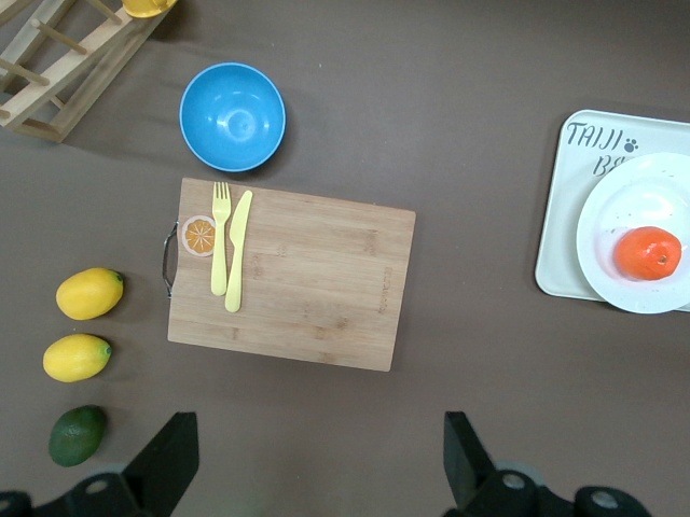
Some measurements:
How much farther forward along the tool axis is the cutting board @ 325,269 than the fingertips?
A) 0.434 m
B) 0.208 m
A
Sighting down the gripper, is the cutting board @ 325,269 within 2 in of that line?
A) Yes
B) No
A
